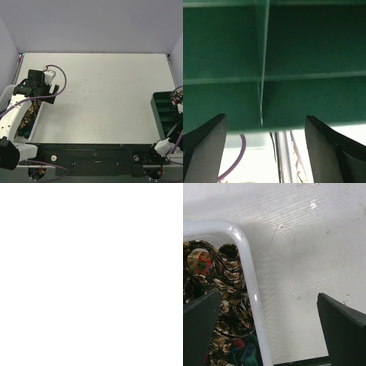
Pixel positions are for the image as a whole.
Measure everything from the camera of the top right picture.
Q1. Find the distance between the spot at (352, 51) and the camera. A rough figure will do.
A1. 14 centimeters

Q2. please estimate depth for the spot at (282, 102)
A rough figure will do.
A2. 17 centimeters

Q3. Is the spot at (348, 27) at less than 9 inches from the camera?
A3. yes

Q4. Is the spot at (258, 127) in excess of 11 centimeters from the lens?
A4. yes

